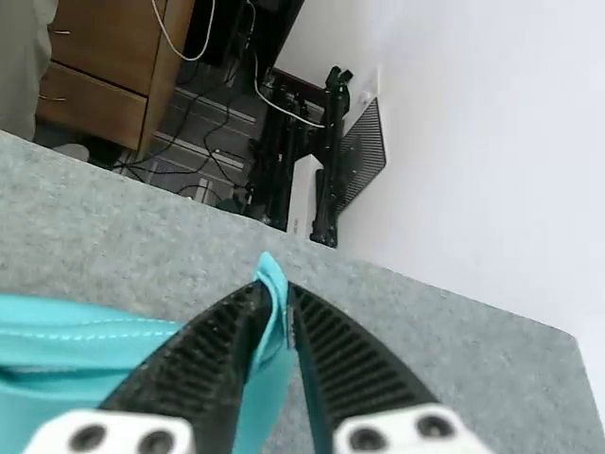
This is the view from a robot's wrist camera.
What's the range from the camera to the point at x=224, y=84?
Close to 1.55 m.
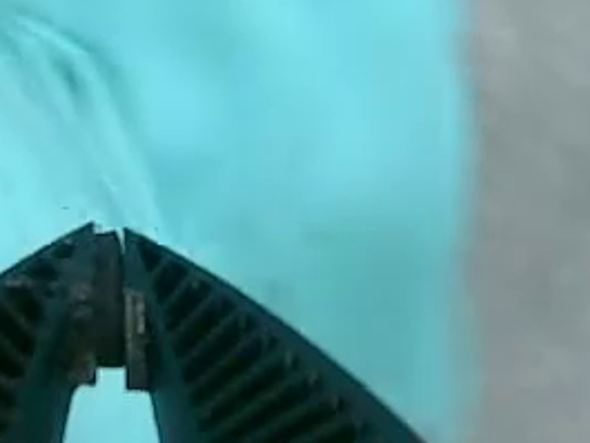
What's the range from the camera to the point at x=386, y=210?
Close to 0.23 m.
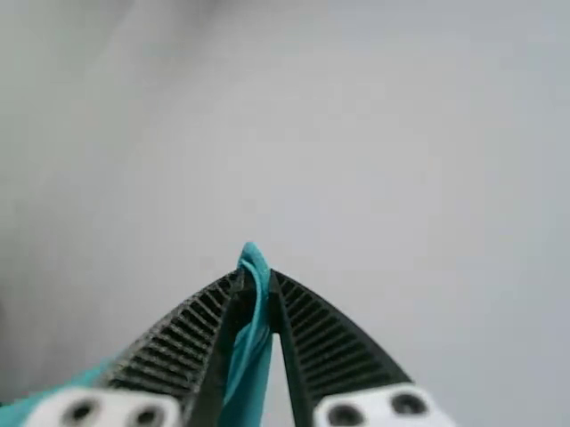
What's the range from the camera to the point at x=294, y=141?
Close to 0.57 m.
